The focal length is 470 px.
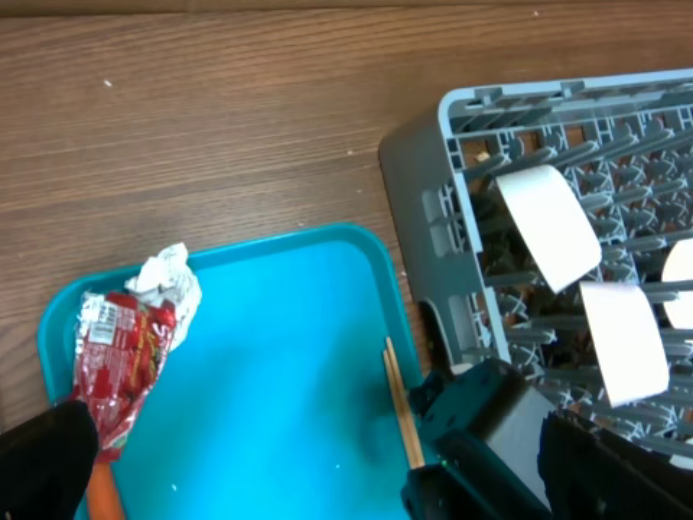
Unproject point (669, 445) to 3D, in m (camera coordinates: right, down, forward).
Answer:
(0.315, 0.182, 0.473)

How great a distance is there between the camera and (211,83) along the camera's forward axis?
1.417 ft

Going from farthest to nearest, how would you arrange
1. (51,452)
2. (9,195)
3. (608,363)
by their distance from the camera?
(608,363) → (9,195) → (51,452)

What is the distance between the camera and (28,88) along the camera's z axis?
37.5cm

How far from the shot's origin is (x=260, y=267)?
42.0 cm

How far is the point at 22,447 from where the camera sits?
2.76 inches

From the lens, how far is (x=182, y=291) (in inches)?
14.09

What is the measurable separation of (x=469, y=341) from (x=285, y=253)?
0.181 metres

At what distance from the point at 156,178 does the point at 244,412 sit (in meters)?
0.217

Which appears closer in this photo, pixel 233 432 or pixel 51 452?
pixel 51 452

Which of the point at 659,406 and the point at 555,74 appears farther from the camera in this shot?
the point at 555,74

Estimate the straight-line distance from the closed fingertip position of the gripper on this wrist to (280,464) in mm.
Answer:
342

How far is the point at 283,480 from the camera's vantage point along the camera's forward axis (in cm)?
40.0

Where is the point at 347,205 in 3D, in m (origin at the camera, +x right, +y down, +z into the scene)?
(0.000, -0.053, 0.463)

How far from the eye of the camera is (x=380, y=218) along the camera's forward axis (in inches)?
18.62

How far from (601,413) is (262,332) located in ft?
1.113

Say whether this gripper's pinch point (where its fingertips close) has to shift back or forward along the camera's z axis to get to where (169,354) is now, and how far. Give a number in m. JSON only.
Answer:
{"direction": "forward", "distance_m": 0.287}

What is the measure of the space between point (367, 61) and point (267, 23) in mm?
109

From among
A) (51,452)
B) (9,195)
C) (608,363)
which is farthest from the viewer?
(608,363)

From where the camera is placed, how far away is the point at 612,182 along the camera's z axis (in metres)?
0.564

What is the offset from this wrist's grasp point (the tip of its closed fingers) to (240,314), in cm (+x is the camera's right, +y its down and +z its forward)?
(-8.7, 1.4, 31.3)

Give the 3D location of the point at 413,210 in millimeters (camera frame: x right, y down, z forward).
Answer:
(62, -47, 446)

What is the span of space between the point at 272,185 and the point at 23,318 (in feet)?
0.764

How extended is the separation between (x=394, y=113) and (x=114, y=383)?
36.8 centimetres

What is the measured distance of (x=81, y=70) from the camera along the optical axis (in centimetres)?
39.2

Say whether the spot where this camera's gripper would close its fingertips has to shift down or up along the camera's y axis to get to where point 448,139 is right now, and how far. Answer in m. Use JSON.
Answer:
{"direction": "up", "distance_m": 0.134}

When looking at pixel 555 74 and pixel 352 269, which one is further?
pixel 555 74
